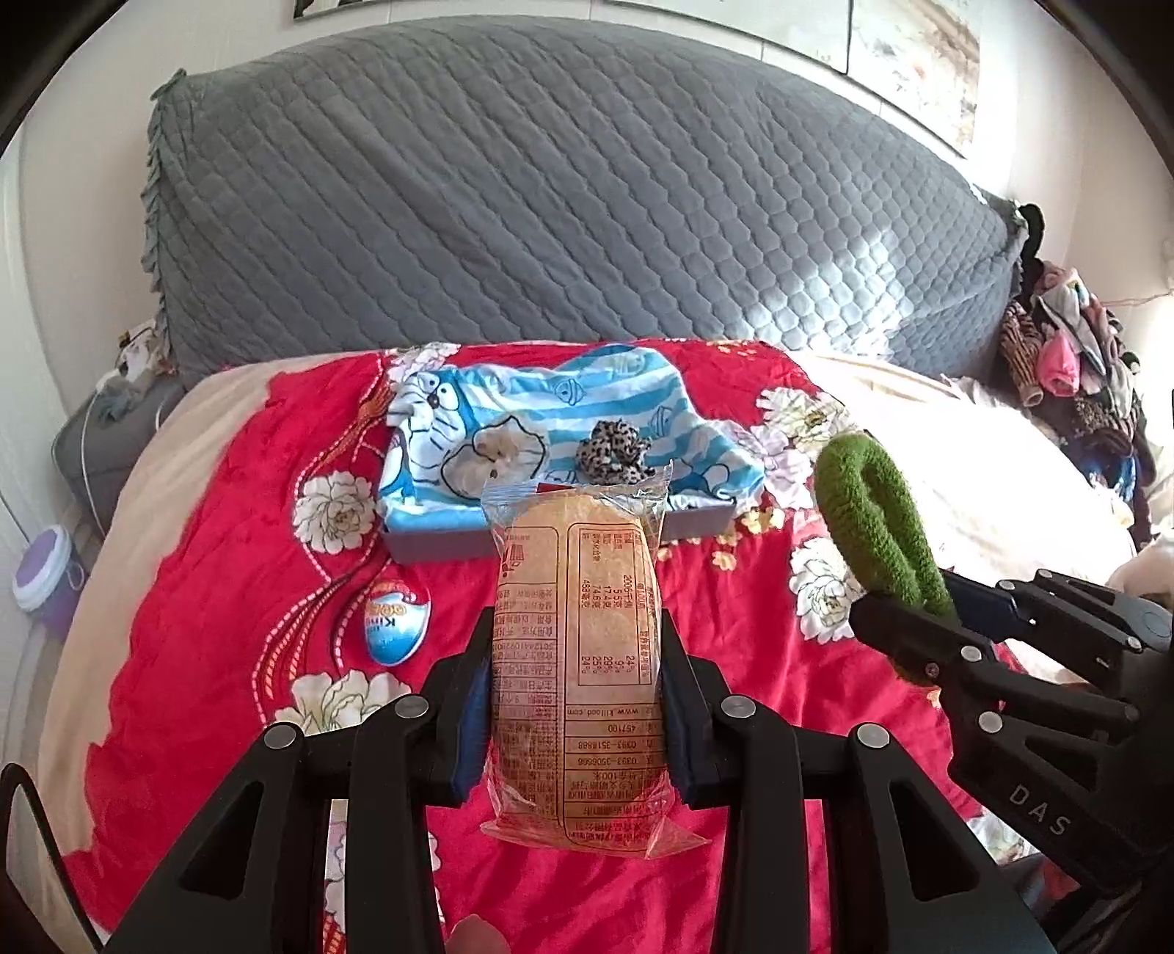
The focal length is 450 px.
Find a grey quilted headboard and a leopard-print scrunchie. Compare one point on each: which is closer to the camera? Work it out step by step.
Grey quilted headboard: at (551, 206), depth ≈ 58.4 cm
Leopard-print scrunchie: at (613, 459), depth ≈ 41.1 cm
Comparison: 41.1 < 58.4
Answer: leopard-print scrunchie
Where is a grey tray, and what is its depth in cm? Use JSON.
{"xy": [434, 545], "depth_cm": 34.9}
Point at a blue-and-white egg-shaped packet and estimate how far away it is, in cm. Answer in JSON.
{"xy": [397, 624], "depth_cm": 28.3}
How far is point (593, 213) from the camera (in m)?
0.601
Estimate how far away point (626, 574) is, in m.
0.104
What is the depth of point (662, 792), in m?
0.085
